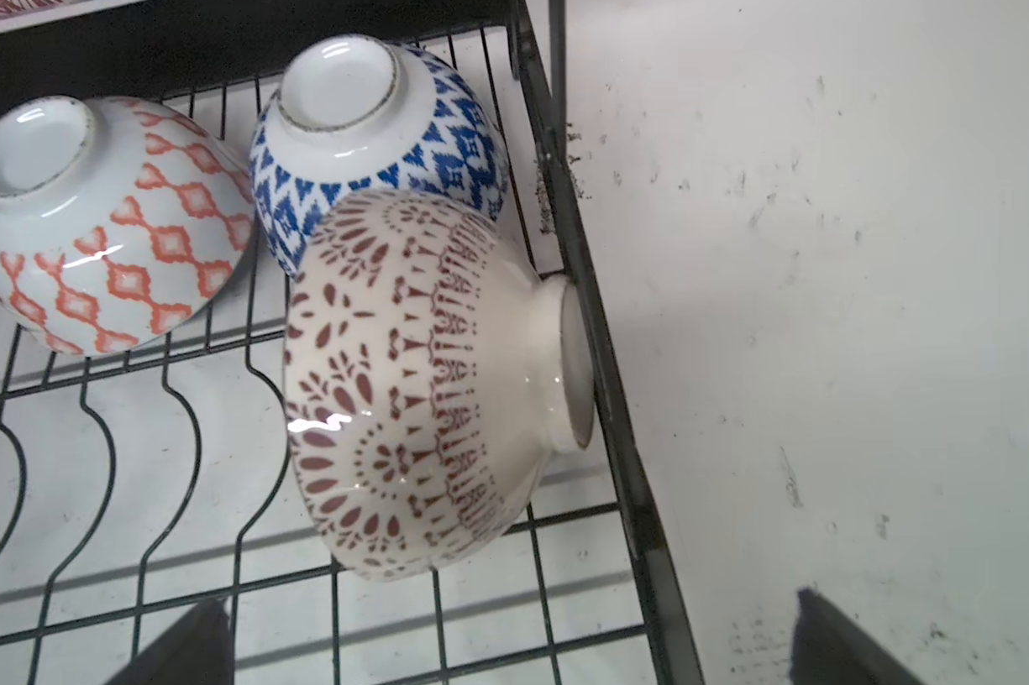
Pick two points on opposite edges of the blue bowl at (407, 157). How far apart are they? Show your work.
Physical size: about 9.6 cm
Edges: (250, 174), (482, 108)
Size in pixels = sqrt((482 - 250)^2 + (174 - 108)^2) = 241 px
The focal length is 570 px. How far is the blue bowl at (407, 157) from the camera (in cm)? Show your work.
Distance = focal length * physical size / size in pixels = 570 * 9.6 / 241 = 22.7 cm
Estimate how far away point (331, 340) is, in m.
0.132
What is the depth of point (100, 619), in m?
0.199
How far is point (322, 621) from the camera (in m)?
0.193
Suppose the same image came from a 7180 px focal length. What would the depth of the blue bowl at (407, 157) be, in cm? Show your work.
Distance = focal length * physical size / size in pixels = 7180 * 9.6 / 241 = 286.0 cm
